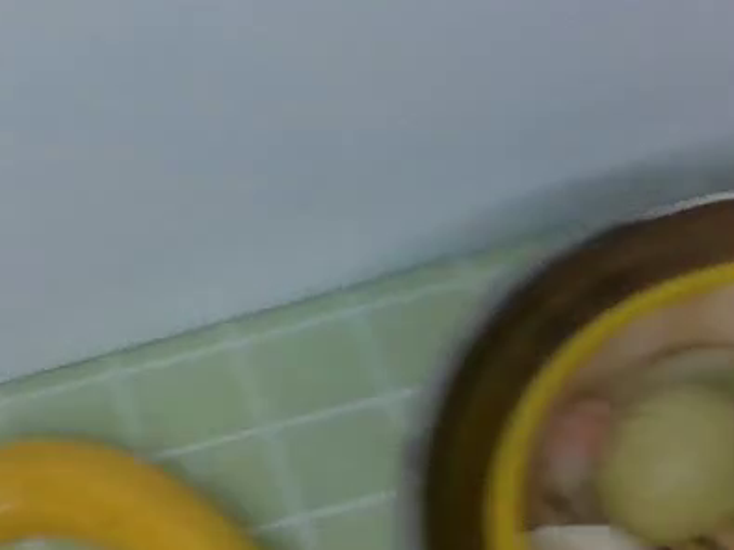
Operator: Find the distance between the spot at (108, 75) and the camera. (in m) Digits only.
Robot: 0.477
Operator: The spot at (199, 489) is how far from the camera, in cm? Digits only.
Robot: 56.2
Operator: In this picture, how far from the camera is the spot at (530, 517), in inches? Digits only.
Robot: 19.6
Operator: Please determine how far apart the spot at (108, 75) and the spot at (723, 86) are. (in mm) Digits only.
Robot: 218
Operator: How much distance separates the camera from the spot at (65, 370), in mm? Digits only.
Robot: 591
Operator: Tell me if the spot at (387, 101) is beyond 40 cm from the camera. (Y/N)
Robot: Y.
